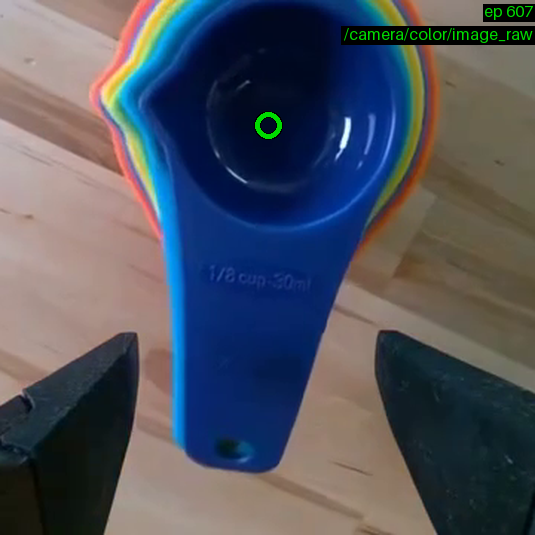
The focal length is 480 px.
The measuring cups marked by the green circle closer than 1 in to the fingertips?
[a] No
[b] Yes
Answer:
[a] No
